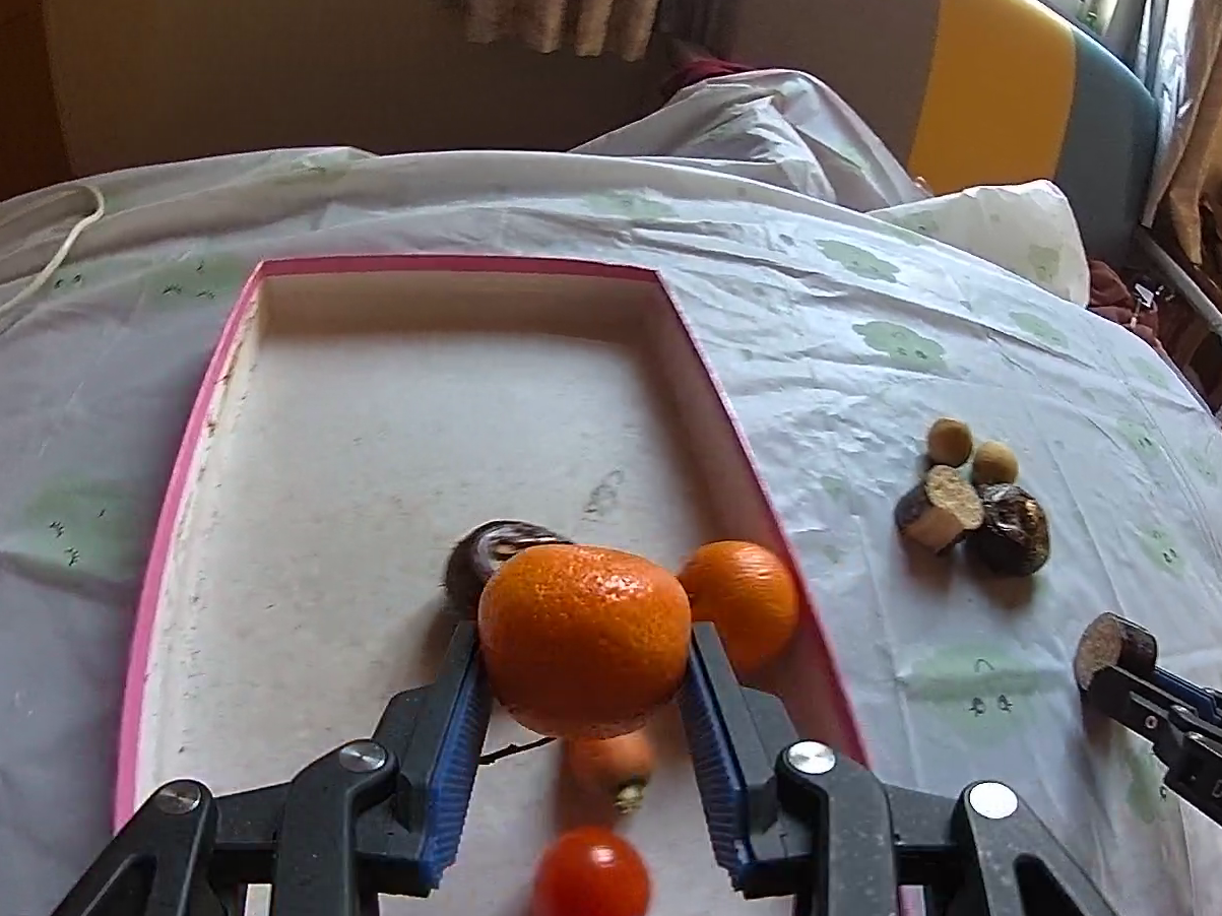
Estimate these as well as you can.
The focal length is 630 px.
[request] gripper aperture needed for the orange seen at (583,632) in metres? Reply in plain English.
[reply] The width across the orange seen at (583,632) works out to 0.036 m.
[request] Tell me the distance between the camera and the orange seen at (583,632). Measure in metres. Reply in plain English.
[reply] The z-distance from the camera to the orange seen at (583,632) is 0.099 m.
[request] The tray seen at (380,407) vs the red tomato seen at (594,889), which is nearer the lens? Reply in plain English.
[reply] Of the two, the tray seen at (380,407) and the red tomato seen at (594,889), the one nearest the camera is the red tomato.
